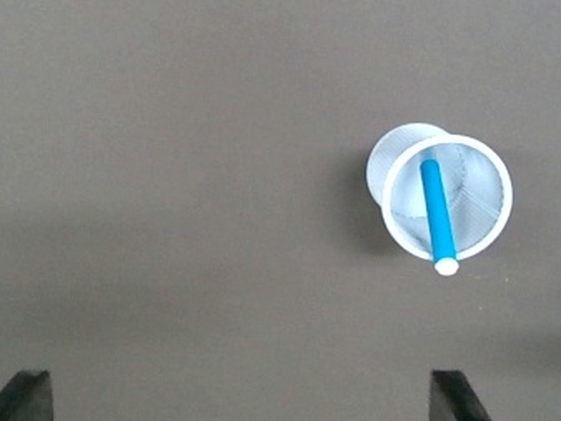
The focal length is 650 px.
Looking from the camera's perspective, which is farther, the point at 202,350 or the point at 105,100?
the point at 202,350

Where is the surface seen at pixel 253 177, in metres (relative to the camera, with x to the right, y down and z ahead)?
(-0.022, -0.028, 0.532)

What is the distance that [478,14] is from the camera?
0.503m

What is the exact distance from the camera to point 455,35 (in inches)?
19.94

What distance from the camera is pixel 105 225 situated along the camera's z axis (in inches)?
21.23

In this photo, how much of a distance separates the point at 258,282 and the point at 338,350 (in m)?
0.094

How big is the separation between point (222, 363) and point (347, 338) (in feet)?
0.365

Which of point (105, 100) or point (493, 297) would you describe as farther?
point (493, 297)

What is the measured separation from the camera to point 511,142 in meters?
0.530

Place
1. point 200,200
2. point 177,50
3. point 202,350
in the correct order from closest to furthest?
point 177,50 < point 200,200 < point 202,350

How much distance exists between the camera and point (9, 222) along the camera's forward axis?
1.759 ft

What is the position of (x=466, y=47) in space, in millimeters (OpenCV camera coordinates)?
(149, -131, 509)

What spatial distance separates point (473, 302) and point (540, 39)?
227 mm

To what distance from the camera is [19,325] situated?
560 mm

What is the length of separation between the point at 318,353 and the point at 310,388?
0.034m

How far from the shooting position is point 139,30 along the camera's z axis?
0.499 m

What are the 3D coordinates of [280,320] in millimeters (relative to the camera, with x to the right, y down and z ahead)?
(0, 94, 565)

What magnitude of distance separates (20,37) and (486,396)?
0.503 meters

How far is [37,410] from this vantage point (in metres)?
0.147

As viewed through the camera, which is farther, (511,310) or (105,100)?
(511,310)

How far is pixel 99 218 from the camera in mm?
537

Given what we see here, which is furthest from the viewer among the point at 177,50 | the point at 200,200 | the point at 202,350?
the point at 202,350

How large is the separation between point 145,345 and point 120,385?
0.045 m
